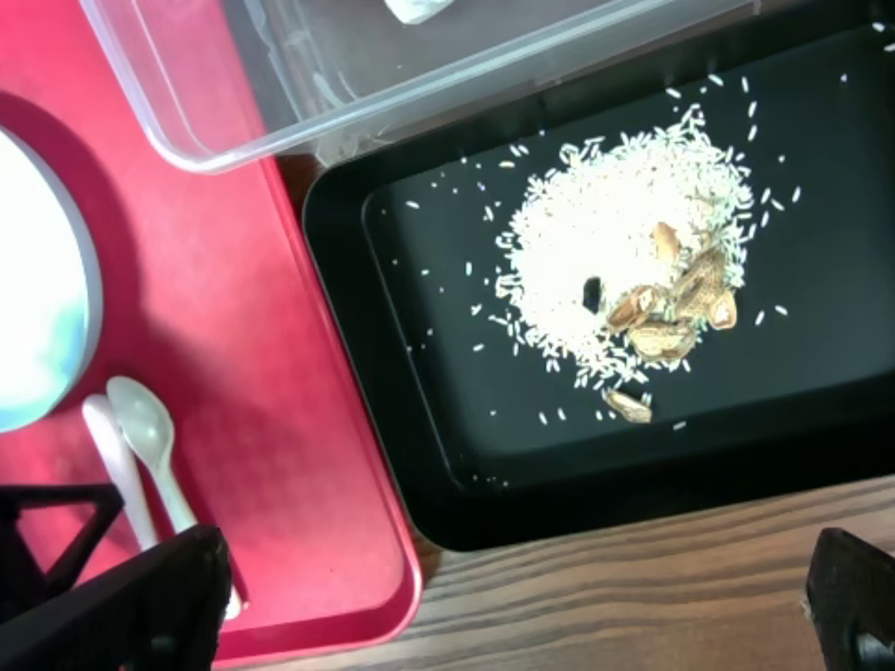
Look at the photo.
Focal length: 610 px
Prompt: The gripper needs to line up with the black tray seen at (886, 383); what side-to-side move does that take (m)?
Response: 0.166 m right

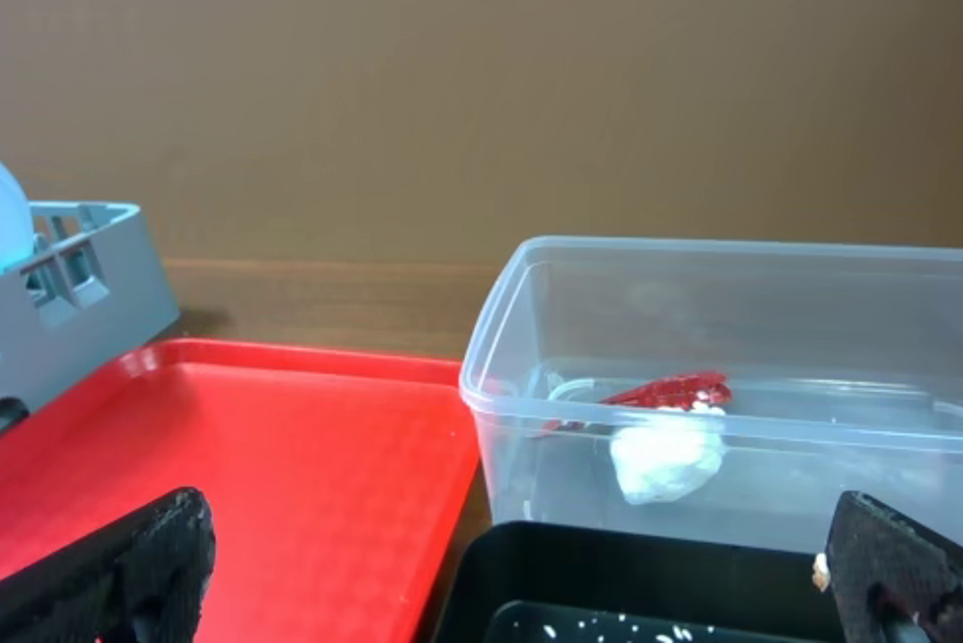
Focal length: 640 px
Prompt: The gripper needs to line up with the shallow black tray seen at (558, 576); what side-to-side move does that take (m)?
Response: 0.017 m right

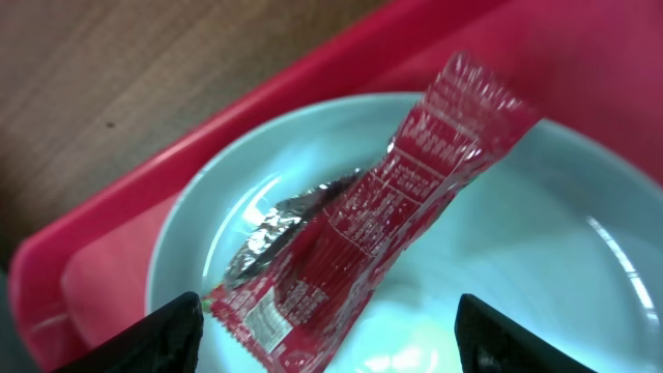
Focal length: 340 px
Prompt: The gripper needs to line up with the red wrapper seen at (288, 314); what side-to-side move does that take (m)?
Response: 0.013 m left

